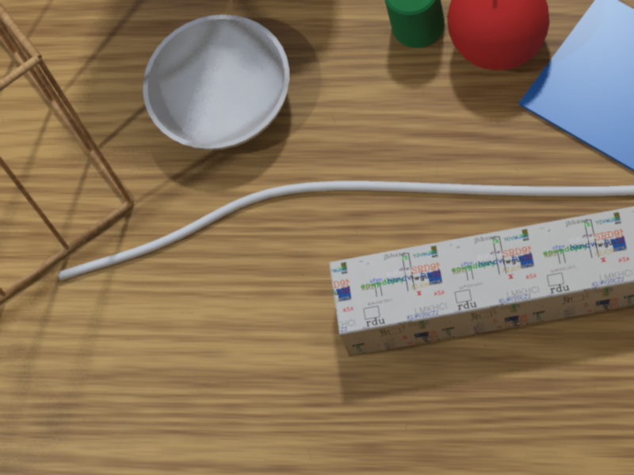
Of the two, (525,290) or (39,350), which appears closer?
(525,290)

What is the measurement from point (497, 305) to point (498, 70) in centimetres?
17.3

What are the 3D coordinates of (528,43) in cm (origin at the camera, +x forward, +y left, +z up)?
(108.2, -12.6, 11.5)

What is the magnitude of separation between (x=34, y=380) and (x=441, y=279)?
25.6 centimetres

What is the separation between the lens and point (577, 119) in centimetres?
109.6

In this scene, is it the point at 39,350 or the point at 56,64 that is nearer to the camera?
the point at 39,350

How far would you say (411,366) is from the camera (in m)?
1.058

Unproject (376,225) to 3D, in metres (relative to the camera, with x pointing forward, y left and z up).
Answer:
(1.095, -0.036, 0.007)

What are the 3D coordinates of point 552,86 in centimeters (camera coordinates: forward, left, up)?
(110.7, -14.4, 9.2)

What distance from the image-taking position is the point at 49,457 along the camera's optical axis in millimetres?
1072

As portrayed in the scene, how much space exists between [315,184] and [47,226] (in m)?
0.163

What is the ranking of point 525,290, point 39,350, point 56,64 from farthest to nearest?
point 56,64 → point 39,350 → point 525,290

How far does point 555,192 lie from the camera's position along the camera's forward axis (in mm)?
1079

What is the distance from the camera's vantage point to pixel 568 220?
1034mm

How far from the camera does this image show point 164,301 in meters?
1.098

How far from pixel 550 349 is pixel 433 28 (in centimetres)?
21.5

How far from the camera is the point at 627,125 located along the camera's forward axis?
1.090 metres

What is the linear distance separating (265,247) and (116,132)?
5.02 inches

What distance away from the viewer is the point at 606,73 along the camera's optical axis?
110.5cm

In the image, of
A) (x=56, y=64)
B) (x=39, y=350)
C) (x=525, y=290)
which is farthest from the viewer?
(x=56, y=64)

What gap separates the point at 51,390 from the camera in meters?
1.088

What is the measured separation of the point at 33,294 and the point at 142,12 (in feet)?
0.660
